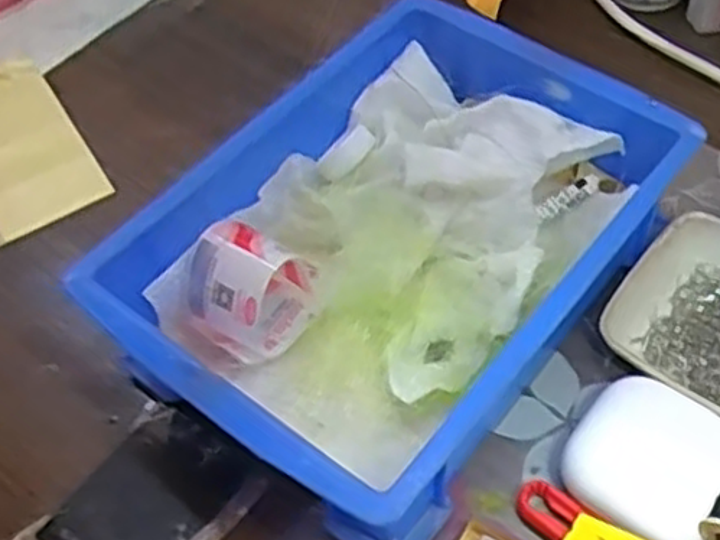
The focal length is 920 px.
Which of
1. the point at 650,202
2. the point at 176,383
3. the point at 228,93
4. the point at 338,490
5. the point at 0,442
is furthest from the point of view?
the point at 228,93

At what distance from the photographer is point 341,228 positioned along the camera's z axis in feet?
1.488

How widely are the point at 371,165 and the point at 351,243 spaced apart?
4.1 cm

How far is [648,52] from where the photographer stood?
55.2cm

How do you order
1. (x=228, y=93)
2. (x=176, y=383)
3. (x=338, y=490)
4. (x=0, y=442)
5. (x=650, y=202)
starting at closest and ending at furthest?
(x=338, y=490) < (x=176, y=383) < (x=650, y=202) < (x=0, y=442) < (x=228, y=93)

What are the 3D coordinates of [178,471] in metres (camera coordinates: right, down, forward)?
(-0.080, 0.089, 0.418)

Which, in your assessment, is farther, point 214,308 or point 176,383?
point 214,308

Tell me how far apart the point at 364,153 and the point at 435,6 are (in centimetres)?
8.7

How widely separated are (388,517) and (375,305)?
4.77 inches

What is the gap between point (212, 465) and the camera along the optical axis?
41.8cm

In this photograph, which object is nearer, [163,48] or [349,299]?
[349,299]

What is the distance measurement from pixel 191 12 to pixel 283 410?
29.5 cm

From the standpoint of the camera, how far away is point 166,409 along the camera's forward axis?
17.39 inches

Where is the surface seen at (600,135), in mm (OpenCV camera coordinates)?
(117, -66, 438)

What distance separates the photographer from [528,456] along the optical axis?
40.9cm

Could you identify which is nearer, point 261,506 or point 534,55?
point 261,506

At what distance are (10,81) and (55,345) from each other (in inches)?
7.74

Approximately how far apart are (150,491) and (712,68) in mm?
394

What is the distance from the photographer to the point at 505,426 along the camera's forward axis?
16.61 inches

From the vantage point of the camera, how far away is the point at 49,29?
1.992 feet

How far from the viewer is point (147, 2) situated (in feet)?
2.039

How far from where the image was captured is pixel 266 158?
448mm

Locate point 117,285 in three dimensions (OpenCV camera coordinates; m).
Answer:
(-0.105, 0.006, 0.413)
